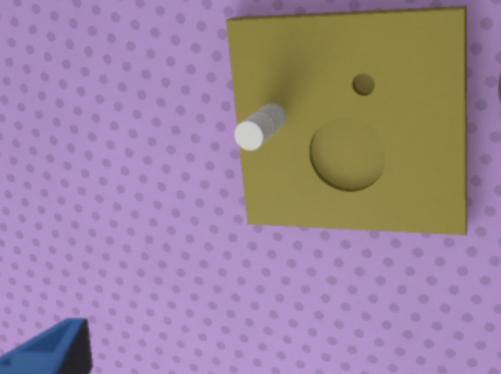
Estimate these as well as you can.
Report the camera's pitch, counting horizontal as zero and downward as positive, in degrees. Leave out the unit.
60

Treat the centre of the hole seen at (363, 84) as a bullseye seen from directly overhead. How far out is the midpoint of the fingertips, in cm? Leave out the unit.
3.4

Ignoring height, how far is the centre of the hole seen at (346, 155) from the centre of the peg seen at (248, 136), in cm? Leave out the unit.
3.5

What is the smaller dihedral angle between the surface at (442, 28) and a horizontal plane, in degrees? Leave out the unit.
0

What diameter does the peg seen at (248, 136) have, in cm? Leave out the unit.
1.1

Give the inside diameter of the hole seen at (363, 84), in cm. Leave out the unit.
0.9

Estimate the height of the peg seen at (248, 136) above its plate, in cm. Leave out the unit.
2.9

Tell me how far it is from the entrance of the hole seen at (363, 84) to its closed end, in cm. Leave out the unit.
0.5

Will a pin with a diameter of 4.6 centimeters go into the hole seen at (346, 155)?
no

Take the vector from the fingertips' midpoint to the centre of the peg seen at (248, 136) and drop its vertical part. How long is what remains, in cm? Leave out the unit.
6.2

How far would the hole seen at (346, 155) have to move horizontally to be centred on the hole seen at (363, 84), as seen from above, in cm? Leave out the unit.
3.1

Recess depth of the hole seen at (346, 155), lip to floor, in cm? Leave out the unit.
0.3

